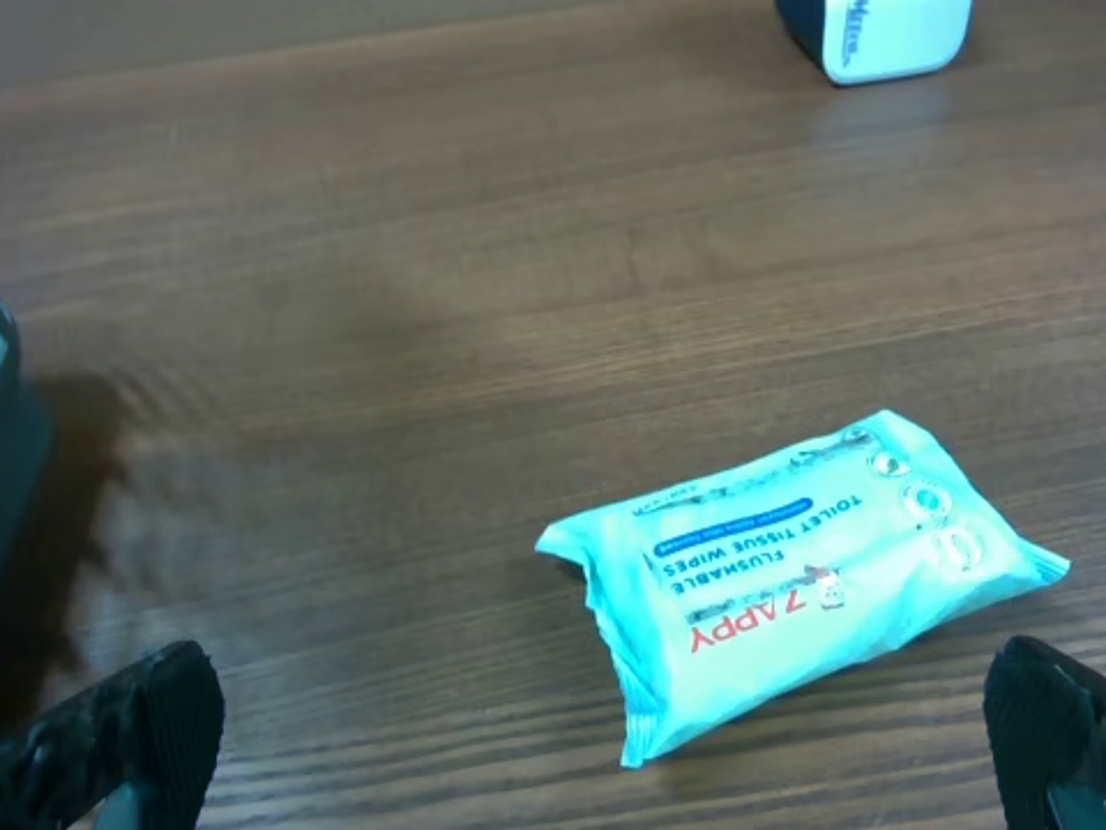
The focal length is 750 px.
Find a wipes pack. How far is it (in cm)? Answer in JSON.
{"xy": [777, 568], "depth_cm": 20.5}
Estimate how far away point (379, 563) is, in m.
0.255
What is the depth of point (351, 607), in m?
0.246
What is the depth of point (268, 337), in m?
0.335
